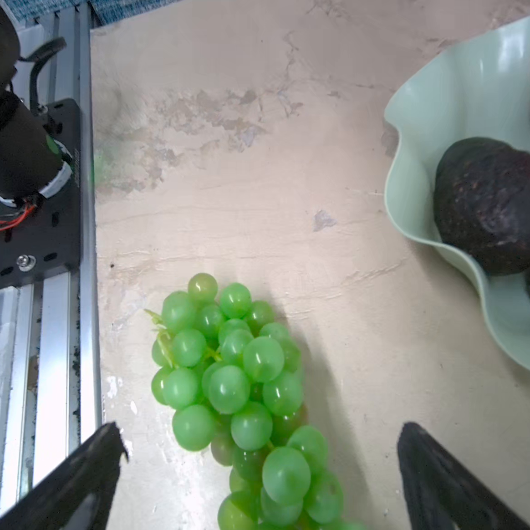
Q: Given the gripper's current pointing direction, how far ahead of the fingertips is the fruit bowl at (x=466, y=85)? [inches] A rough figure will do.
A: 7 in
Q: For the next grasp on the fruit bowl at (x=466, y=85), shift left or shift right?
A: right
